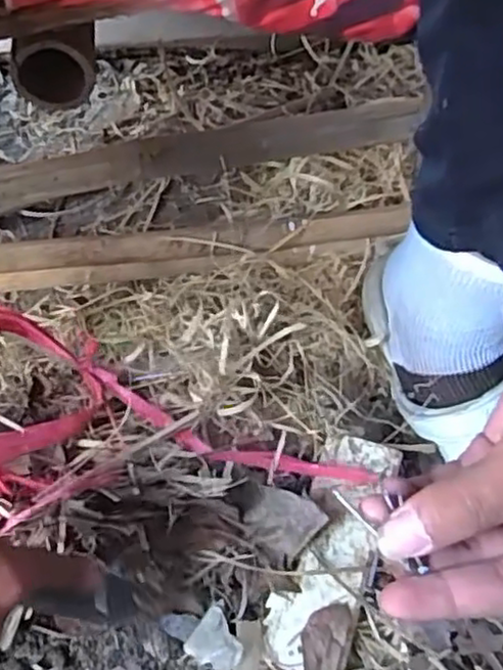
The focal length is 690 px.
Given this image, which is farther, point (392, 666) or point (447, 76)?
point (392, 666)

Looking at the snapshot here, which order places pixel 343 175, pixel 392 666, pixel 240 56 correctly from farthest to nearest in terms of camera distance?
pixel 240 56
pixel 343 175
pixel 392 666

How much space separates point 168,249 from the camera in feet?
1.620

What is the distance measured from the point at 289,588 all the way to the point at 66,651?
13.8 cm

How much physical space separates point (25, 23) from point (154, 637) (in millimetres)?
345

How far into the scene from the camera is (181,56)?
2.280 feet

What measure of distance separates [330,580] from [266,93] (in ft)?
1.530

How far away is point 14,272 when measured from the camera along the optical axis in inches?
19.28

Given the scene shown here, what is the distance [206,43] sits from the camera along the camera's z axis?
69.9 centimetres

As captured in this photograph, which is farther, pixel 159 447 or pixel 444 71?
pixel 159 447

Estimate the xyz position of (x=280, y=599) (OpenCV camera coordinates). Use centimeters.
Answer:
(1.7, 15.6, 39.8)

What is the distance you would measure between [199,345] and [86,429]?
0.292 ft

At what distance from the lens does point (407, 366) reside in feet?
1.474

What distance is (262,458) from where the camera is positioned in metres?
0.421

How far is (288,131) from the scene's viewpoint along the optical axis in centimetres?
52.5

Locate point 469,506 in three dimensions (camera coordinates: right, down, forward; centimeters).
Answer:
(7.5, 6.0, 24.4)

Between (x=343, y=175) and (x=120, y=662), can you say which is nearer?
(x=120, y=662)

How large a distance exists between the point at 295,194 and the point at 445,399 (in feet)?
0.672

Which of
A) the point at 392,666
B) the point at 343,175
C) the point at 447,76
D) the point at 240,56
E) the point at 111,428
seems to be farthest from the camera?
the point at 240,56

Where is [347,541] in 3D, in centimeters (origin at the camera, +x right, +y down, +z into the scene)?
(5.7, 12.4, 41.2)

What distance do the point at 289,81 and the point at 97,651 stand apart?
0.537m

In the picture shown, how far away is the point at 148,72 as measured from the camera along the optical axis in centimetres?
68.7

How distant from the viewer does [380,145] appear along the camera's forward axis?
0.574 metres
